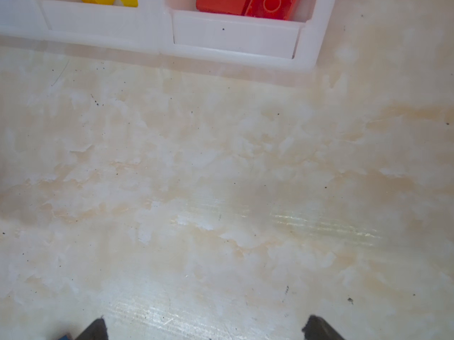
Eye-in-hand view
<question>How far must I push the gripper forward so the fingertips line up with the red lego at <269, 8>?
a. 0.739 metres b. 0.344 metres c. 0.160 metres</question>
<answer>c.</answer>
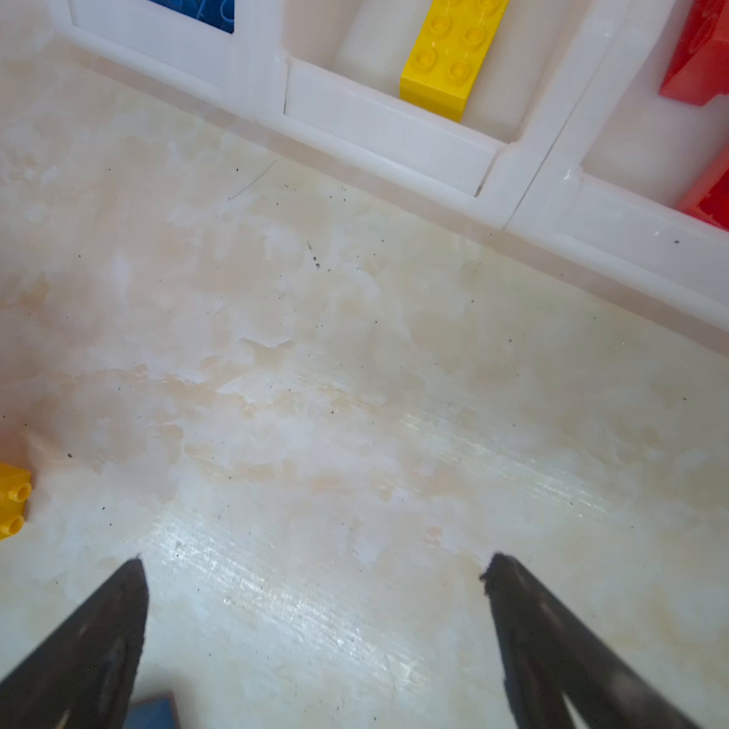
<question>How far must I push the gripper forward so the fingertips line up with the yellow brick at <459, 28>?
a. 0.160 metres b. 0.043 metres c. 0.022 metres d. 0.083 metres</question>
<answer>a.</answer>
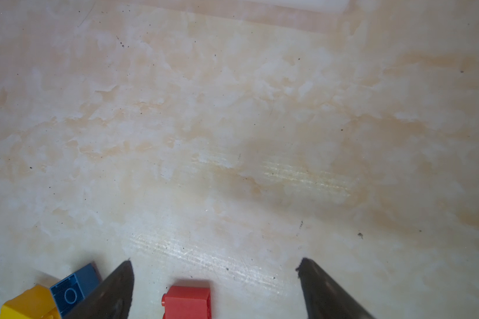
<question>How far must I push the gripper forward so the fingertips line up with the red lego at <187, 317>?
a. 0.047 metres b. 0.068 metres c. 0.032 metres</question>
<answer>c.</answer>
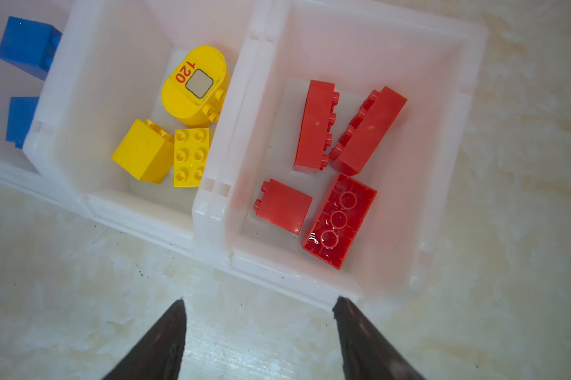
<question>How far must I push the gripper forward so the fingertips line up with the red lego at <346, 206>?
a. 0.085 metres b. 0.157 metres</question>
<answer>a.</answer>
